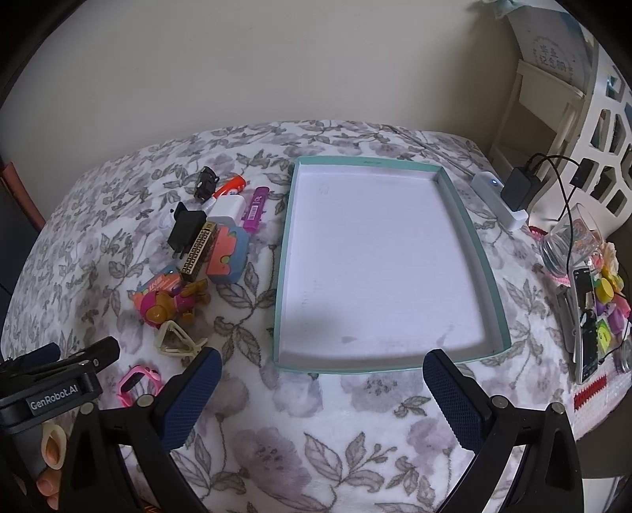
> Between the point at (294,294) and the point at (227,107), which is at greater depth?
I think the point at (227,107).
> What distance separates the tray at pixel (496,292) from the camera?
The depth is 21.3 cm.
> Let me check the distance from the point at (263,468) to the point at (223,306).
Estimated: 16.8 cm.
